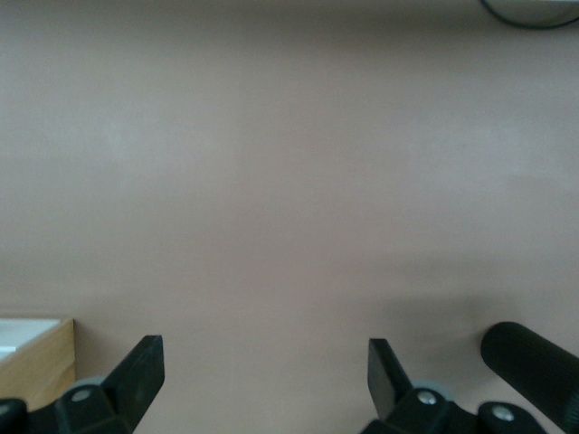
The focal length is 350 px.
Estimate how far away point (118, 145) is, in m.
0.562
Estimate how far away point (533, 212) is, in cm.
60.0
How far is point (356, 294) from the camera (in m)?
0.601
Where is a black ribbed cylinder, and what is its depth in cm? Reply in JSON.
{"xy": [531, 363], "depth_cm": 51.2}
